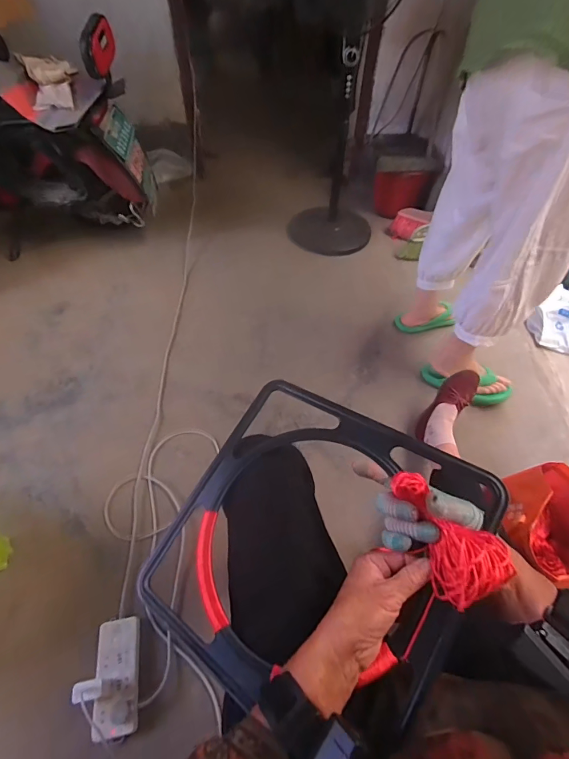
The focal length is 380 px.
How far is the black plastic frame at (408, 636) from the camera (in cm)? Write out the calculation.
Endpoints: (365, 417), (226, 729)
Real size ~ 39.2 cm
Size in the image = sqrt((365 - 226)**2 + (729 - 417)**2) = 342 px
Distance from the camera = focal length * real size / size in the image = 380 * 39.2 / 342 = 43.6 cm
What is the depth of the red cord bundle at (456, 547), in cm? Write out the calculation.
Endpoints: (402, 472), (461, 612)
Real size ~ 15.2 cm
Size in the image = sqrt((461 - 402)**2 + (612 - 472)**2) = 152 px
Distance from the camera = focal length * real size / size in the image = 380 * 15.2 / 152 = 38.0 cm
